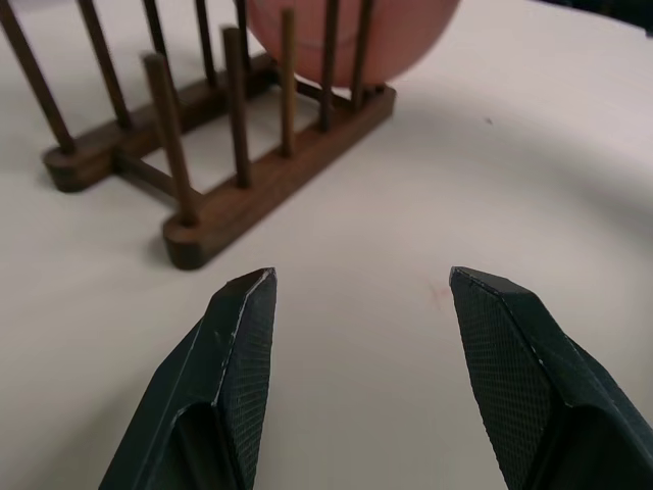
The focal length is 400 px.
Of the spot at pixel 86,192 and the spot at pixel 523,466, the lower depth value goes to the spot at pixel 523,466.
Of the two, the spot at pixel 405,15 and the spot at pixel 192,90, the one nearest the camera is the spot at pixel 405,15.
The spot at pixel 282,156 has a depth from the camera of 23.2 centimetres.
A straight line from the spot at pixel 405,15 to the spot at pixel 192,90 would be 14.9 centimetres long.
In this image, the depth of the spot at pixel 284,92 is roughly 20.7 centimetres.
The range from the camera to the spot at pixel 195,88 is 28.1 centimetres.
